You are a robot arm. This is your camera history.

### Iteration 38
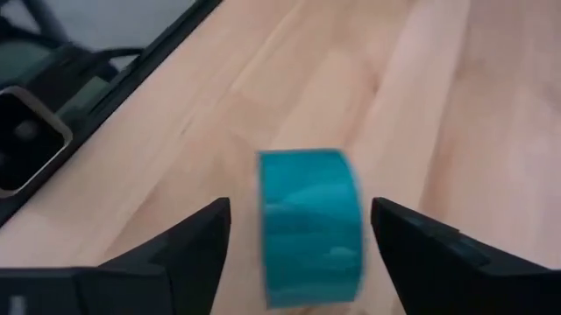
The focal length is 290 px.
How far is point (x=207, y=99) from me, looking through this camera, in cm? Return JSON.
{"estimate_cm": 18.8}

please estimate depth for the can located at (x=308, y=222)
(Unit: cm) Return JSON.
{"estimate_cm": 8.6}

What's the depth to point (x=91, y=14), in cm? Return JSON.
{"estimate_cm": 22.6}

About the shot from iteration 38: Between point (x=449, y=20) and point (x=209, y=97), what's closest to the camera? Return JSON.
{"estimate": "point (x=209, y=97)"}

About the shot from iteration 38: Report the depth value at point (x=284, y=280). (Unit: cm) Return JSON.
{"estimate_cm": 8.9}


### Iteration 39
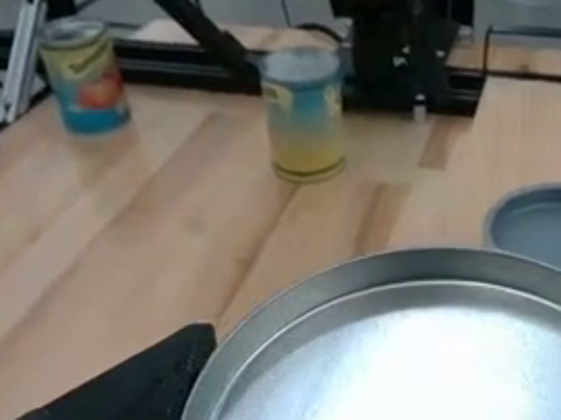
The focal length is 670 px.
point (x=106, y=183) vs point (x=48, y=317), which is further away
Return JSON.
{"estimate": "point (x=106, y=183)"}


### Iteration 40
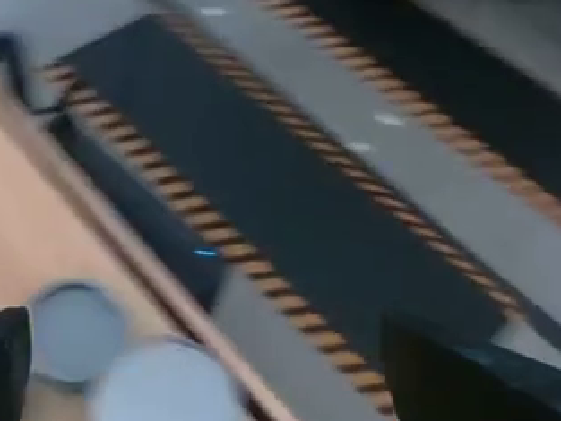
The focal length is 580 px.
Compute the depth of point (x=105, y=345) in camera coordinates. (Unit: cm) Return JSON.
{"estimate_cm": 33.5}

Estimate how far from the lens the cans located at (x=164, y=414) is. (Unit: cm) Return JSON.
{"estimate_cm": 25.9}


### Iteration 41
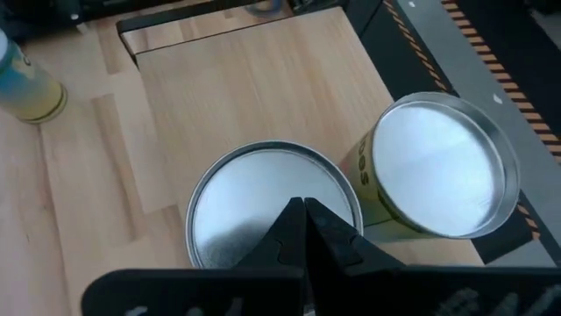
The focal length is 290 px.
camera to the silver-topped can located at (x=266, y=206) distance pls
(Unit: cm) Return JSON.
{"estimate_cm": 11.5}

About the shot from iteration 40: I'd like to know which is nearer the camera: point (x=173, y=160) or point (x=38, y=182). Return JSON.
{"estimate": "point (x=38, y=182)"}

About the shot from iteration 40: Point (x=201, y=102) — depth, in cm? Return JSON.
{"estimate_cm": 185.6}

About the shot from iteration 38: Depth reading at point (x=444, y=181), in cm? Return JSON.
{"estimate_cm": 16.4}

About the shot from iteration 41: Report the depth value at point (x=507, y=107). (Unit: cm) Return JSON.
{"estimate_cm": 148.4}

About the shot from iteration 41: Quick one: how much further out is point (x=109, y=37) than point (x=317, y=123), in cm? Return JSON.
{"estimate_cm": 17.8}

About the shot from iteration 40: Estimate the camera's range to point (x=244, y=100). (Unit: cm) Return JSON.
{"estimate_cm": 189.7}

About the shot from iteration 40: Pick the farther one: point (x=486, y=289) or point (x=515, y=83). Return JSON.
{"estimate": "point (x=515, y=83)"}

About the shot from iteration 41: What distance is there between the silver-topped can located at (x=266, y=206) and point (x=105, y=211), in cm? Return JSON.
{"estimate_cm": 30.0}

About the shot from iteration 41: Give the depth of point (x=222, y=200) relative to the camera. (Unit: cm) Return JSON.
{"estimate_cm": 11.3}

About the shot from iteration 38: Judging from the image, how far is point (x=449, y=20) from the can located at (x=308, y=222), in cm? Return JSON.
{"estimate_cm": 24.3}

